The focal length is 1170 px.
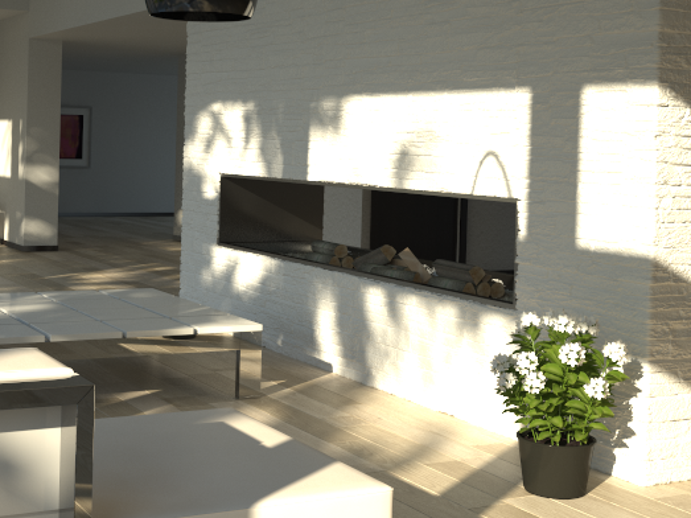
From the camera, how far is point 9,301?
5.26 meters

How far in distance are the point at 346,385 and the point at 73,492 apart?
3296mm

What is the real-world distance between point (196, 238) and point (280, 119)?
121 cm

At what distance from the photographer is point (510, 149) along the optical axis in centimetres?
440

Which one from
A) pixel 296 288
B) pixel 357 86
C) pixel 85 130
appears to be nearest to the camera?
pixel 357 86

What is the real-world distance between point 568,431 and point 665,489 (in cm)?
41

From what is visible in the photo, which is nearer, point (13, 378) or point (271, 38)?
point (13, 378)

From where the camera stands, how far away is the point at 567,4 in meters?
4.11

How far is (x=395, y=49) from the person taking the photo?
16.4 ft

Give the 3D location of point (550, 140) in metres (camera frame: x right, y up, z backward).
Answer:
(0.72, 0.42, -4.21)

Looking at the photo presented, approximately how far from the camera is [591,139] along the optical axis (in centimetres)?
403

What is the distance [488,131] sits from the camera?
177 inches

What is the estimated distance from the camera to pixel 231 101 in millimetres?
6411

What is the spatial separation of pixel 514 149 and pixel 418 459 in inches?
46.5

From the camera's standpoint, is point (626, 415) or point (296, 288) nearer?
point (626, 415)

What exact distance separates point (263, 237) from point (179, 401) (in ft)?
6.80

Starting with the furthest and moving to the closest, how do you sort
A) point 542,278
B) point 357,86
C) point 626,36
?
1. point 357,86
2. point 542,278
3. point 626,36

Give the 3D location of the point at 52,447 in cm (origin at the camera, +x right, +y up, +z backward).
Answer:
(-52, -33, -206)

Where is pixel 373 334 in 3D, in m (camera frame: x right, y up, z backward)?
(0.12, -0.33, -5.22)

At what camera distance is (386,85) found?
509 centimetres

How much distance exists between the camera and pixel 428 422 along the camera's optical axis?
4642mm

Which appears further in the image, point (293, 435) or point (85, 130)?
point (85, 130)

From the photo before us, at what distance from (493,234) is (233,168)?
3.93 m
